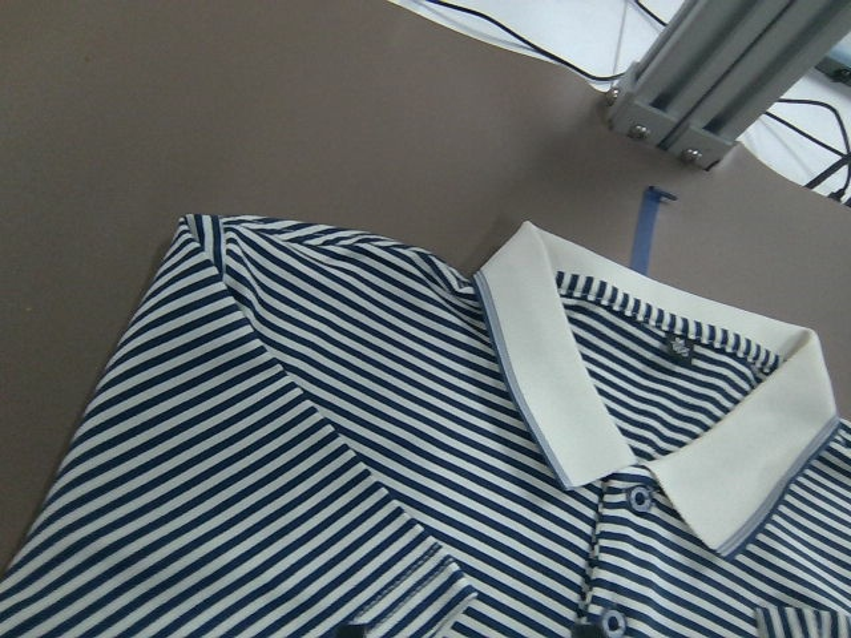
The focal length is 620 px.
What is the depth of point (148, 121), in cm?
27.1
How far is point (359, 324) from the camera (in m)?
0.256
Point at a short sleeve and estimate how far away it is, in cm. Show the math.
Location: (210, 511)
Endpoints: (83, 421), (463, 609)
Size in the image = √((463 − 83)² + (609 − 421)²) = 424 px
Real size ≈ 14.6 cm
Distance from the camera = focal length × real size / size in the image = 620 × 14.6 / 424 = 21.3 cm
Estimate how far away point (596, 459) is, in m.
0.252
